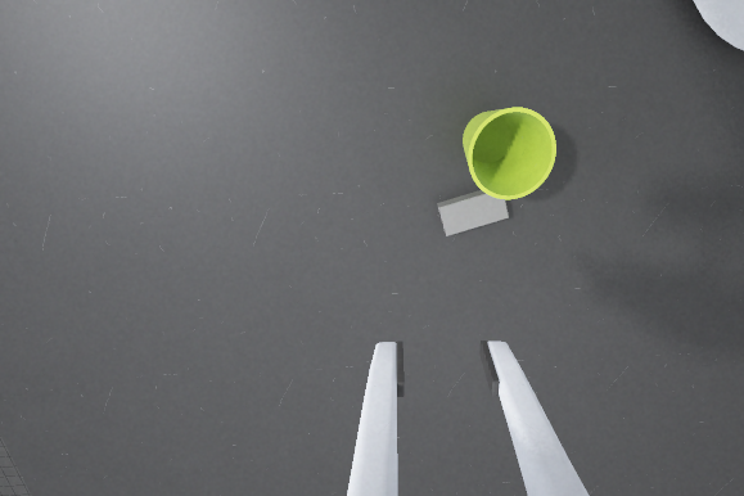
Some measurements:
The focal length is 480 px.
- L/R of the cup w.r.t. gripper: right
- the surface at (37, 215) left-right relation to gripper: left
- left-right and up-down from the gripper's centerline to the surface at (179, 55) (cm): 18 left, then 8 up
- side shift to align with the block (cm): 5 right
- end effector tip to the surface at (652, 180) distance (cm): 39
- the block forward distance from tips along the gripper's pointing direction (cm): 30
